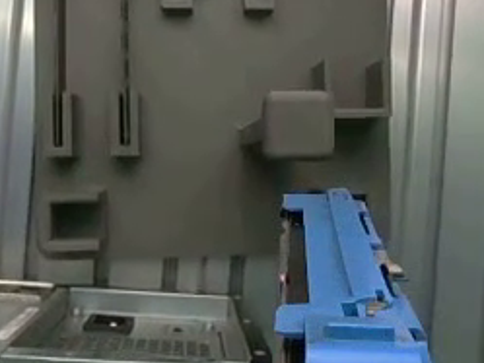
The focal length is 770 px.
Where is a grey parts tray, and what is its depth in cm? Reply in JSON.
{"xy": [214, 26], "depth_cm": 45.2}
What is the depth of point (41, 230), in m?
0.403
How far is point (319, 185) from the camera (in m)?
0.460
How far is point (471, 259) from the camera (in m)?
0.482
